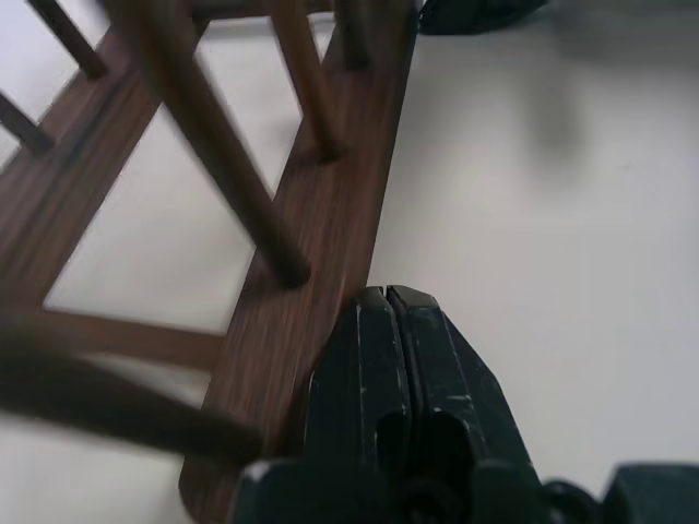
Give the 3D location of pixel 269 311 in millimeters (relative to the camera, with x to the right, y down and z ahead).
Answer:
(-18, 10, 95)

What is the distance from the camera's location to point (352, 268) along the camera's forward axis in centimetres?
9.8

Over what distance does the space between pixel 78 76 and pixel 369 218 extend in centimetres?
15.5

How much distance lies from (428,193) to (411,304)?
53 mm

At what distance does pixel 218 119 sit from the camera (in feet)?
0.206

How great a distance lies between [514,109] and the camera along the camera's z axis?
141 millimetres

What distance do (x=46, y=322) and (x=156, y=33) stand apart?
107 mm

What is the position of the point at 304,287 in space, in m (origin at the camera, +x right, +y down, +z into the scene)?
(-0.010, 0.005, 0.096)

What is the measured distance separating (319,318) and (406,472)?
0.119 ft

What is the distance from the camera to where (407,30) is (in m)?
0.141

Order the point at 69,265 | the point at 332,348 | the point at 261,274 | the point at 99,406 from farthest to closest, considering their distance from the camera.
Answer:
the point at 69,265
the point at 261,274
the point at 332,348
the point at 99,406

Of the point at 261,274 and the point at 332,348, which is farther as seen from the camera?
the point at 261,274

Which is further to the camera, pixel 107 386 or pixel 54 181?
pixel 54 181

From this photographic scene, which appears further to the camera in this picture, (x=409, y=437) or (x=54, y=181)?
(x=54, y=181)

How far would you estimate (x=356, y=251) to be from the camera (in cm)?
10.0

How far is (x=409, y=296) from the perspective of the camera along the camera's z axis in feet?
0.310

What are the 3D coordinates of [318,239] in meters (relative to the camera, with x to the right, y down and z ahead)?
(-0.007, -0.006, 0.102)

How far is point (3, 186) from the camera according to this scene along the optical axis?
0.508 ft

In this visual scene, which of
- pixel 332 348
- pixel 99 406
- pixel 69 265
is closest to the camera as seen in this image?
pixel 99 406

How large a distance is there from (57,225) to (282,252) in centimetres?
10.2

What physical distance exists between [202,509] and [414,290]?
0.061 m

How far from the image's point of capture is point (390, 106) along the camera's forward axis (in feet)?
0.397

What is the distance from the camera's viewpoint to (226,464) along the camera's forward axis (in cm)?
7.5
